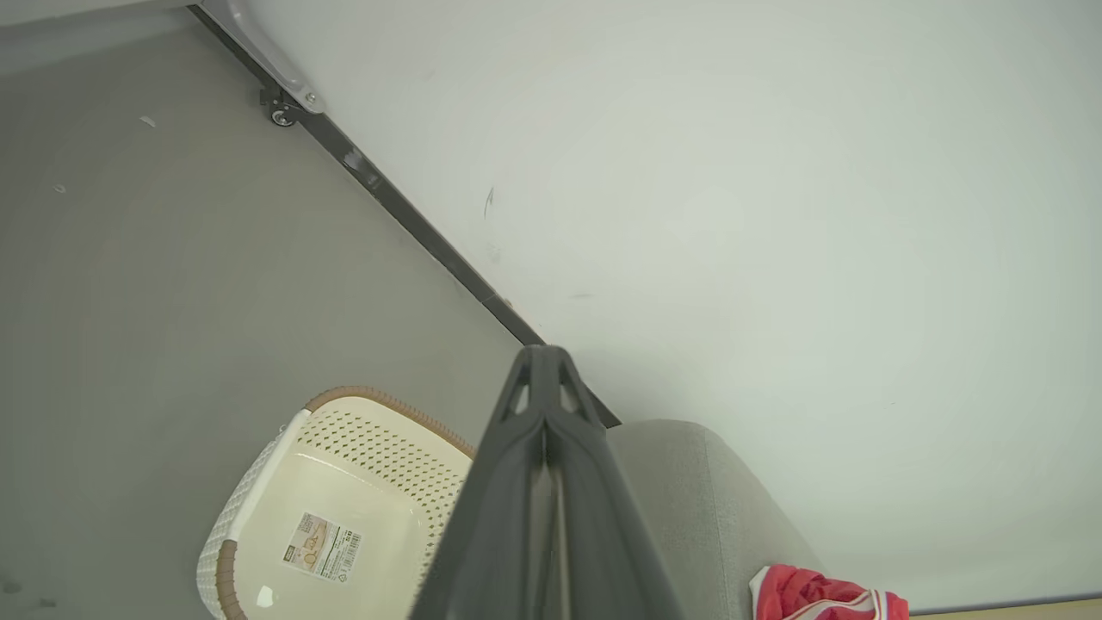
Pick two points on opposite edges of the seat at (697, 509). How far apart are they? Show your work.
Real span ≈ 29.6 cm
Edge pixels: (638, 422), (749, 584)
Span in pixels = √((749 − 638)² + (584 − 422)²) = 196 px
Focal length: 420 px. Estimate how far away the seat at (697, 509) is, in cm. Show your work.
Distance from the camera = focal length × real span ÷ span in pixels = 420 × 29.6 ÷ 196 = 63.4 cm
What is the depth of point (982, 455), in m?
1.001
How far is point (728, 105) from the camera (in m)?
0.626
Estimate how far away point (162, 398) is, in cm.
42.5
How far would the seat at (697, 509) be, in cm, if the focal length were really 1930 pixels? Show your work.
Distance from the camera = focal length × real span ÷ span in pixels = 1930 × 29.6 ÷ 196 = 291.5 cm
